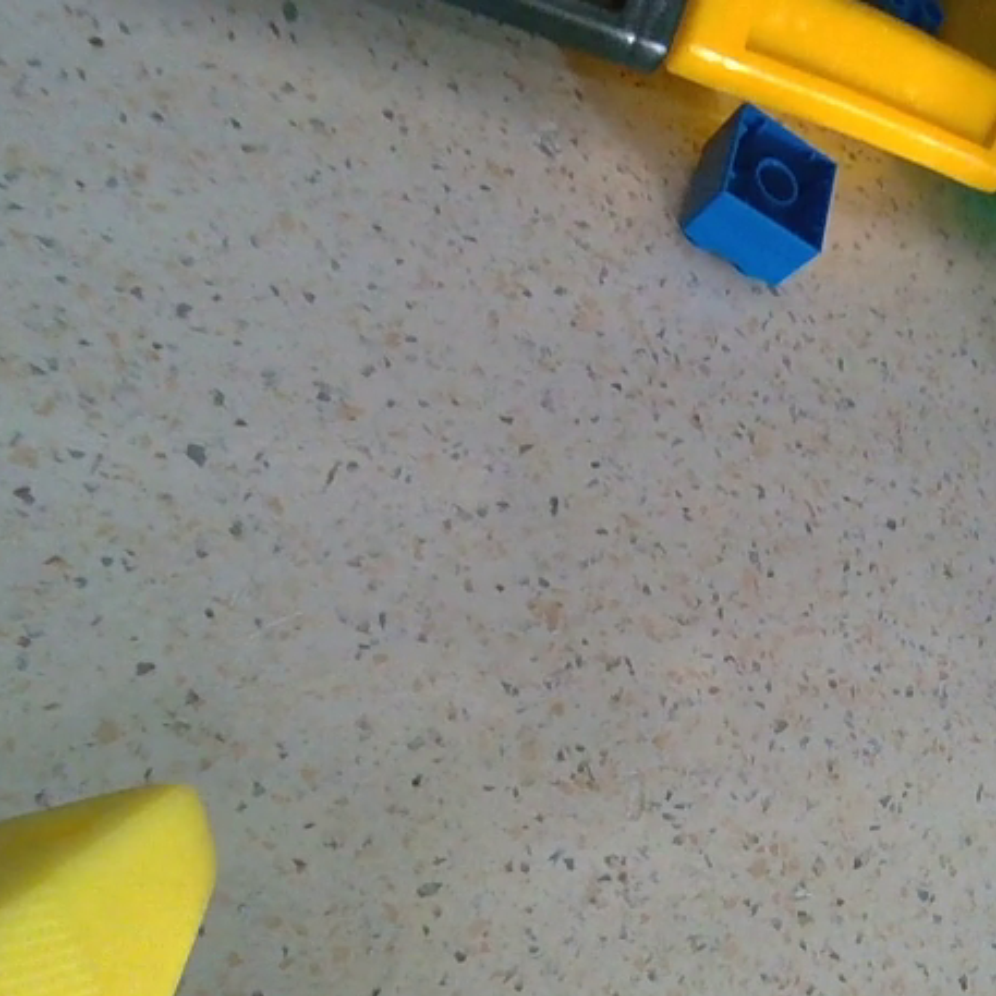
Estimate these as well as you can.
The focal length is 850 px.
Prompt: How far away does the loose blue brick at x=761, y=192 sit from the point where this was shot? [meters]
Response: 0.214 meters

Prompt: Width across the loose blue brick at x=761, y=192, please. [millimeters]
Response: 38 millimeters

